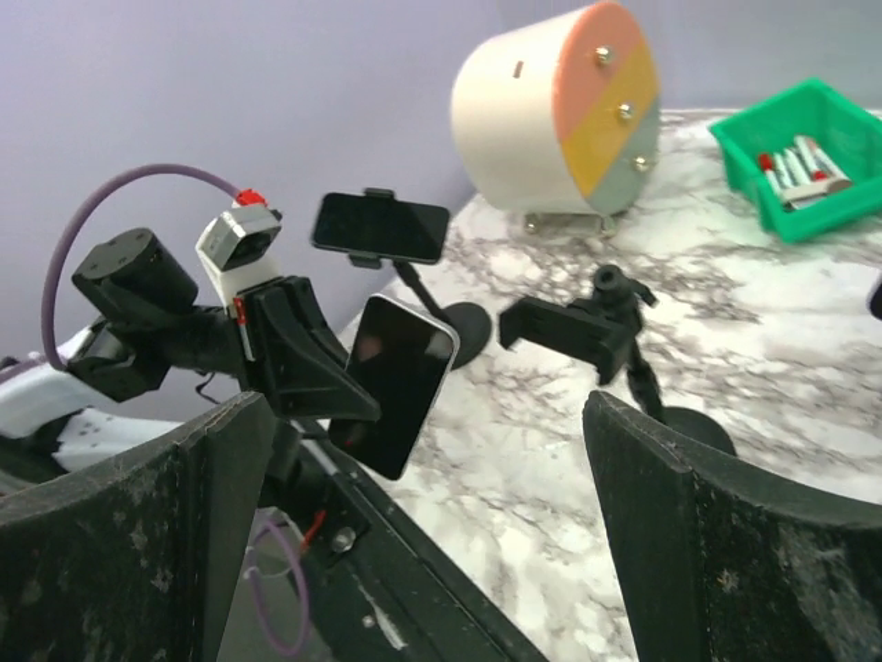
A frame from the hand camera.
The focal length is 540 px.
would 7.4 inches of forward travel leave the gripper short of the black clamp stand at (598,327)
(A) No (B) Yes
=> A
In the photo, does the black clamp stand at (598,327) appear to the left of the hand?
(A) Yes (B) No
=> B
